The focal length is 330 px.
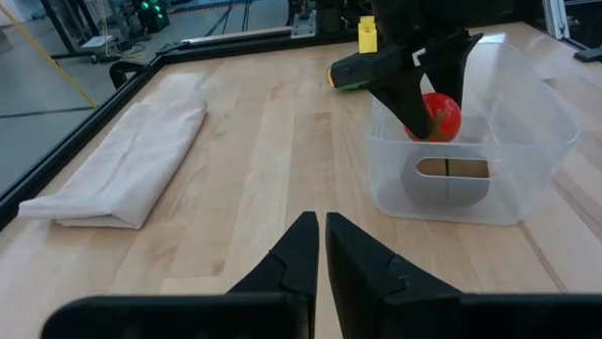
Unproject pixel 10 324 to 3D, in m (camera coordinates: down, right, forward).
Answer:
(0.118, -0.222, 0.244)

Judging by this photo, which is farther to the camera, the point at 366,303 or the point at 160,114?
the point at 160,114

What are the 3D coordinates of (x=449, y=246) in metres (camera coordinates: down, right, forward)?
(0.059, 0.113, 0.252)

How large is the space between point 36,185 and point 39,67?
4567mm

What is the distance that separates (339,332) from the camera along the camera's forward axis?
0.21 m

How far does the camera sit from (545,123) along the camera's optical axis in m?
0.27

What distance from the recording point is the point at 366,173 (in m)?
0.33

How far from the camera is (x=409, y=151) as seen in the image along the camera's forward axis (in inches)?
9.15

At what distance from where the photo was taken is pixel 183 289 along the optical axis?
0.25 metres

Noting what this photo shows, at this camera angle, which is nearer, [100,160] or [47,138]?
[100,160]

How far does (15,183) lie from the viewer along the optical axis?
36.9 centimetres

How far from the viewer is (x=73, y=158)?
0.43 meters

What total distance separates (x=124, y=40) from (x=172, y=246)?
163.69 inches

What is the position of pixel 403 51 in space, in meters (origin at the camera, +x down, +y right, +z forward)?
(-0.091, 0.078, 0.254)

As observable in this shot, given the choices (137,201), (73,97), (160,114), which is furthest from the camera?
(73,97)

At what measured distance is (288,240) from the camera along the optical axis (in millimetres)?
82

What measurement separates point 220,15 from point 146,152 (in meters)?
4.87

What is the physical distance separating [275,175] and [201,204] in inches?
3.15

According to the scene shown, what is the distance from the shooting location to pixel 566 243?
24.2 centimetres

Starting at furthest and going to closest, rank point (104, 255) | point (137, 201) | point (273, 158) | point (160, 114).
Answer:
point (160, 114) > point (273, 158) > point (137, 201) > point (104, 255)

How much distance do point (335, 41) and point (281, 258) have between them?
2.112 ft

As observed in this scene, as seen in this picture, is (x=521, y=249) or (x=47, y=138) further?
(x=47, y=138)

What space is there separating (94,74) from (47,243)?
146.50 inches
